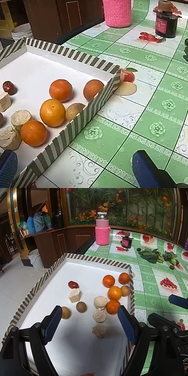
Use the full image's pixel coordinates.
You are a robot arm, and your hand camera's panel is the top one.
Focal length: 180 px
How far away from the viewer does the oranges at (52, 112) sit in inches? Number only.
8
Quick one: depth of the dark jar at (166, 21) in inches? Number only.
14
